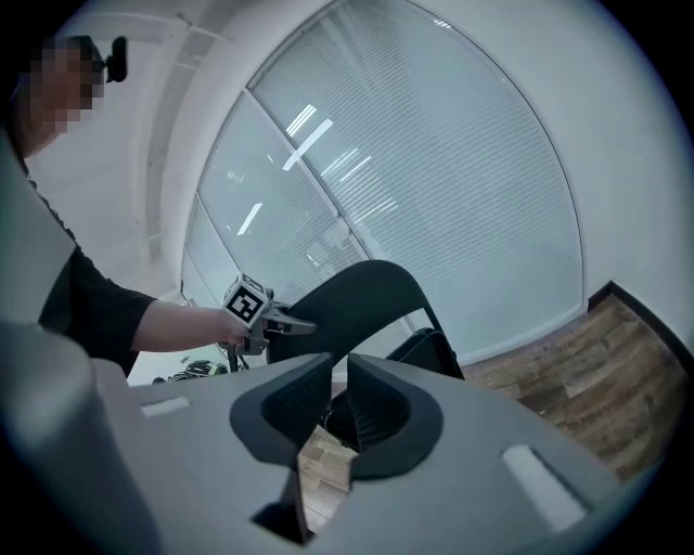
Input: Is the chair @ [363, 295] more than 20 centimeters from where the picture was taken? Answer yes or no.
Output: Yes.
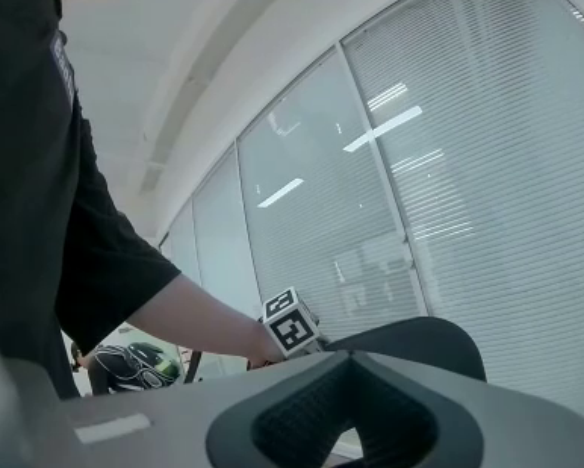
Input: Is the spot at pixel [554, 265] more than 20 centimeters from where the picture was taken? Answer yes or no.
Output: Yes.
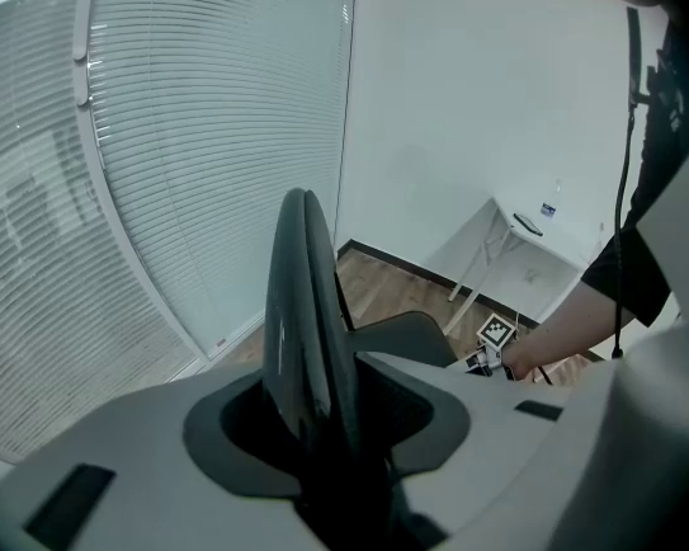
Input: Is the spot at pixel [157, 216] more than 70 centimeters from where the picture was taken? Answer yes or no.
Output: No.
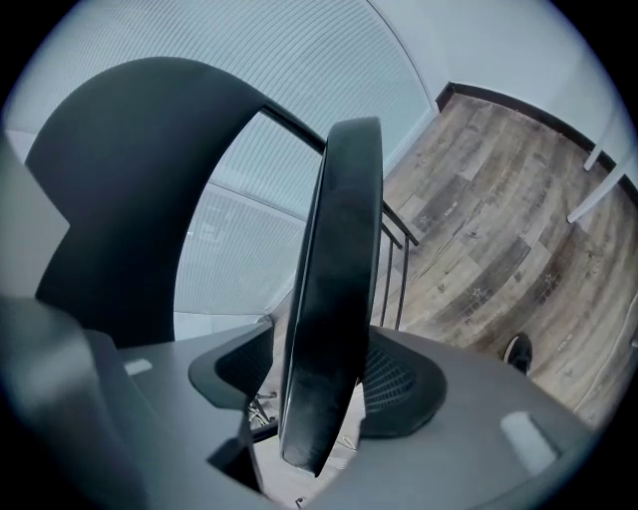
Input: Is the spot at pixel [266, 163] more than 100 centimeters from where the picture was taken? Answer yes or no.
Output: No.
